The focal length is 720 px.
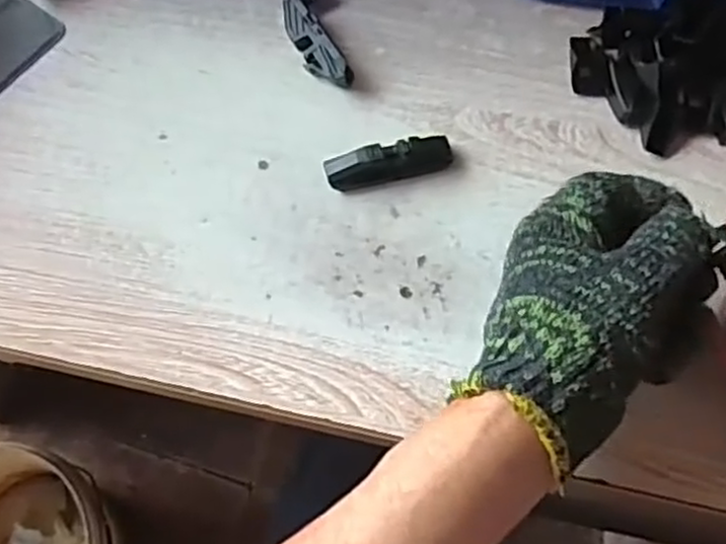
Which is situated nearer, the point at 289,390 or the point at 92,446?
the point at 289,390

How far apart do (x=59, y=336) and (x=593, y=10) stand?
0.38 m

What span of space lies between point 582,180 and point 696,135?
0.13m

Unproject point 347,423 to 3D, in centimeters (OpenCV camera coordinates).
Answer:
(-0.9, 7.6, 37.3)

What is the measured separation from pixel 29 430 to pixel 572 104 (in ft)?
3.12

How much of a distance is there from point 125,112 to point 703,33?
1.150 feet

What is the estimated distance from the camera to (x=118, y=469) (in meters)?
1.06

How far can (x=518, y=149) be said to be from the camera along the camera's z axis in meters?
0.44

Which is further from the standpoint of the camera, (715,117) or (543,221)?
(715,117)

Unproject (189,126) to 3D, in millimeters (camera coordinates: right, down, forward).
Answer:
(-108, -91, 432)

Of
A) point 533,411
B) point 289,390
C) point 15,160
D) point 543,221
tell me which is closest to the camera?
point 533,411

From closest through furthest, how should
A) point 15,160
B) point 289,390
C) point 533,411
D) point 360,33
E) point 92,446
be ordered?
1. point 533,411
2. point 289,390
3. point 15,160
4. point 360,33
5. point 92,446

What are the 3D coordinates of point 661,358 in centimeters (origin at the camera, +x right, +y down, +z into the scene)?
(12.0, 3.4, 31.5)

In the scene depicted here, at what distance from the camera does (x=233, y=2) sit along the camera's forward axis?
465mm

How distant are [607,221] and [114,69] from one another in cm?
31.0

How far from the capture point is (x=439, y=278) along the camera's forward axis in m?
0.40

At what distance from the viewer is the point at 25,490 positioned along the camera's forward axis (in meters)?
1.01

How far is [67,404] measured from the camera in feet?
3.49

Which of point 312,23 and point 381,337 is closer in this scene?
point 381,337

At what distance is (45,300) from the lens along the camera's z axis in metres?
0.39

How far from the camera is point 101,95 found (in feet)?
1.43

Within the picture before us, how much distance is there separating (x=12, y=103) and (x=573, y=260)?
13.56 inches

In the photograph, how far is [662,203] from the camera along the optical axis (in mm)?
357
